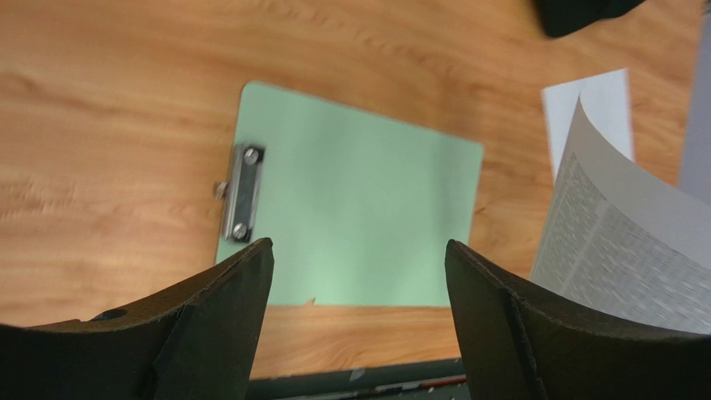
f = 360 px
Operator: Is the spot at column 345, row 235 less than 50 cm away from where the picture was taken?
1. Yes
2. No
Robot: 1.
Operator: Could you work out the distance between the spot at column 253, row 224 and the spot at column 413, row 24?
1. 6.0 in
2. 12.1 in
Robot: 2.
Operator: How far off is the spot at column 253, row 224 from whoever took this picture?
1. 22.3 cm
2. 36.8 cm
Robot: 2.
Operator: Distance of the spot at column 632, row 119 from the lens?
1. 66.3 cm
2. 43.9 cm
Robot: 1.
